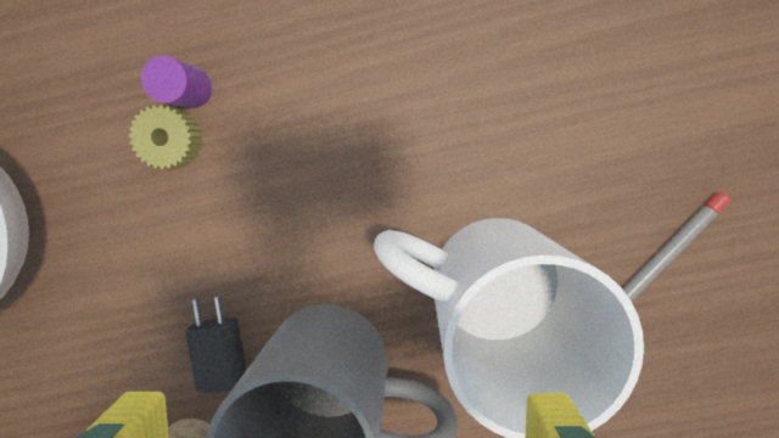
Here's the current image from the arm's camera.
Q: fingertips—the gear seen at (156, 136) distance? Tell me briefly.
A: I'd put it at 0.219 metres.
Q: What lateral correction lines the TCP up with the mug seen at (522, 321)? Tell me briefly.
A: Should be 0.082 metres to the right.
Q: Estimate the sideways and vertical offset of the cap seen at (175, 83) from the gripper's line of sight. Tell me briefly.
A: Move 0.097 metres to the left and 0.081 metres up.
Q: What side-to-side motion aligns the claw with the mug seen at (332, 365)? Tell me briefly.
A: About 0.017 metres to the left, I think.
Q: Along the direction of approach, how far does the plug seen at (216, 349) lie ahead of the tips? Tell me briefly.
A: Estimated 0.162 metres.
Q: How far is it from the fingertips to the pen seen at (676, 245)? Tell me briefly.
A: The pen seen at (676, 245) is 0.232 metres away.
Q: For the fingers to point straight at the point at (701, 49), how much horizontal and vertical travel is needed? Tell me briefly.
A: Jog 0.170 metres to the right and 0.101 metres up.
